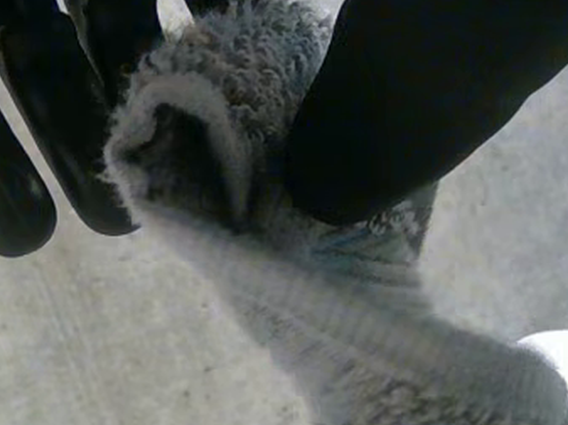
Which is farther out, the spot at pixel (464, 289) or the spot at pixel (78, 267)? spot at pixel (464, 289)
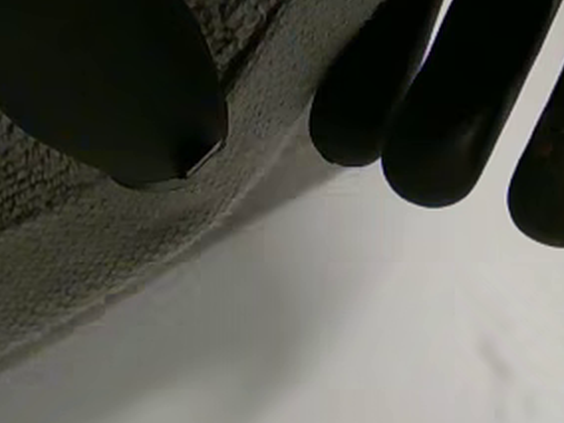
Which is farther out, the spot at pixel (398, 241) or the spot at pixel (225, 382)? spot at pixel (398, 241)
